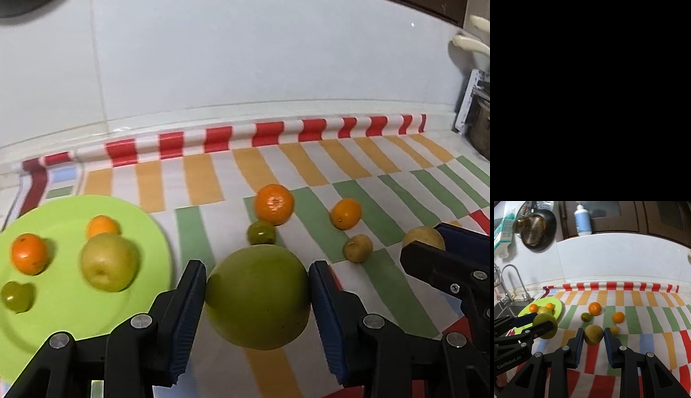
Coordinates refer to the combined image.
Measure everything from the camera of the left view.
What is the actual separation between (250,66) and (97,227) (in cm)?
28.5

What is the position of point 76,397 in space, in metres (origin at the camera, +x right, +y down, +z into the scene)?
(-0.046, 0.054, 0.054)

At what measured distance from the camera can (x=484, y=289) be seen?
7.9cm

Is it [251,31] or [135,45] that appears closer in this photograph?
[135,45]

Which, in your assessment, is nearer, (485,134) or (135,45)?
(135,45)

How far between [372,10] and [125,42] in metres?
0.37

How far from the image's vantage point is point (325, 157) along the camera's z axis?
0.41 m

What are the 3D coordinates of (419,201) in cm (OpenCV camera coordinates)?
(23.4, 0.5, 33.5)

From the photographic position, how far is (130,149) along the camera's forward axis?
1.199 feet

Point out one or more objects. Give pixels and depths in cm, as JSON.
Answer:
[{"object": "big green fruit", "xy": [258, 296], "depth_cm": 10.5}]

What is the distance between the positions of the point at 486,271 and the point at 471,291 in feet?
0.05

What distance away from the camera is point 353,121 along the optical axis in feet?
1.45

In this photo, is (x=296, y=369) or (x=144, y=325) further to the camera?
(x=296, y=369)

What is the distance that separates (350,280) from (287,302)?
16.4 cm

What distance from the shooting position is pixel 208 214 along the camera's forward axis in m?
0.31

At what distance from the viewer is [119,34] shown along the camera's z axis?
289 mm

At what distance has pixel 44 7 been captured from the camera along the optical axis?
22.8cm

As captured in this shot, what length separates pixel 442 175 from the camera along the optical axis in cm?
39.1
